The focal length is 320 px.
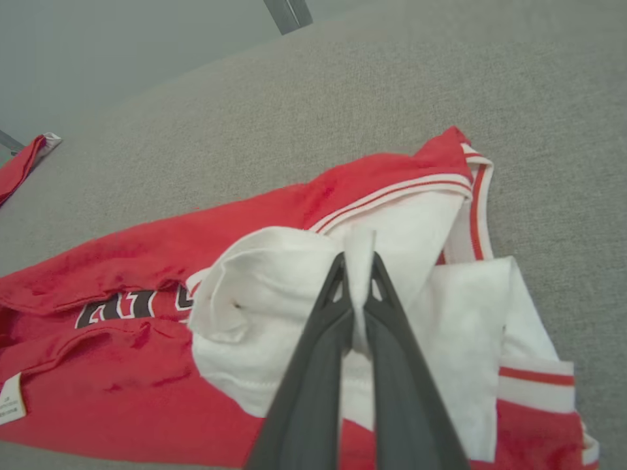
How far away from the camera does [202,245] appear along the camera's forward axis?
206 mm

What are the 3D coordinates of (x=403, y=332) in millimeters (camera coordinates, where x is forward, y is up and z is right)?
(70, -22, 20)

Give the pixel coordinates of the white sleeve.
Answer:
[294, 273]

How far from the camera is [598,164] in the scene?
144mm

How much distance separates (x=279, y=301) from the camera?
120mm

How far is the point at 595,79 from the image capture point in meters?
0.167

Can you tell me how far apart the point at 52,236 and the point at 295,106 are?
0.275 m

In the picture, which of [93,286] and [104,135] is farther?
[104,135]

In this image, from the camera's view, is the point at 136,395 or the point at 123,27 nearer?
the point at 136,395

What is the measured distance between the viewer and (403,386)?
0.060 m

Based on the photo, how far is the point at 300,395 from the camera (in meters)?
0.062

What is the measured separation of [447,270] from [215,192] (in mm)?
188

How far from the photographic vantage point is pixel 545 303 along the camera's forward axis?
5.09 inches

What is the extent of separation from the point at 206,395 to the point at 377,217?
0.134m

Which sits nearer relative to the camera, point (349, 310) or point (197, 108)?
point (349, 310)

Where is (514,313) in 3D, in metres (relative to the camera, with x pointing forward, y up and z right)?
(0.114, -0.030, 0.076)

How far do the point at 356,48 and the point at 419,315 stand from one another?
10.05 inches

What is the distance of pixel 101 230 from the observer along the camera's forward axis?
0.978 feet
